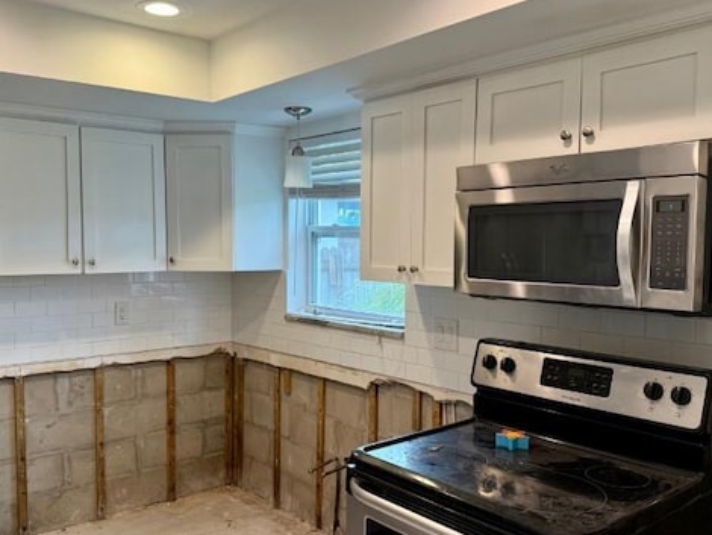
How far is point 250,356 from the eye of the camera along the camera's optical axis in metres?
3.86

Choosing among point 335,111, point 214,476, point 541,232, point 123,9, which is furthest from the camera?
point 214,476

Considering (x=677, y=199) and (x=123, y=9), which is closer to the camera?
(x=677, y=199)

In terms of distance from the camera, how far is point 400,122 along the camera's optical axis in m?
2.52

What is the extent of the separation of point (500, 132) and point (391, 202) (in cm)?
55

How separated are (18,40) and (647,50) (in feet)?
7.02

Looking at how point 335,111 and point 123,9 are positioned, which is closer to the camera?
point 123,9

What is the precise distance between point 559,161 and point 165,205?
2244mm

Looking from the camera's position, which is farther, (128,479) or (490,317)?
(128,479)

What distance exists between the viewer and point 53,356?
3.38 metres

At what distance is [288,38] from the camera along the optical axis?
2527 millimetres

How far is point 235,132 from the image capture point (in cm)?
347

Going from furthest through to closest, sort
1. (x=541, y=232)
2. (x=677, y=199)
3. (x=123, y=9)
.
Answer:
(x=123, y=9), (x=541, y=232), (x=677, y=199)

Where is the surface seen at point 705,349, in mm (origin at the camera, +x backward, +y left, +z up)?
(-1974, -1023, -241)

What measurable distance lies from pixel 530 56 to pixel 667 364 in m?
1.00

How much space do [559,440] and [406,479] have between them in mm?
580

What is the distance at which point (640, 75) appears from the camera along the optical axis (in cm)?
183

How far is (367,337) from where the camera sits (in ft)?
10.2

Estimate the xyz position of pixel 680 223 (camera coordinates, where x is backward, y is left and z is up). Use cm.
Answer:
(-165, -80, 11)

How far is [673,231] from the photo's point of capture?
5.46 ft

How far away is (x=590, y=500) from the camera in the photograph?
1649 millimetres

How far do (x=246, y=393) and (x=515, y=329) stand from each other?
1.97 m

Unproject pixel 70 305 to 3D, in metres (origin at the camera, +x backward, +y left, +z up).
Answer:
(-3.44, 1.49, -0.20)
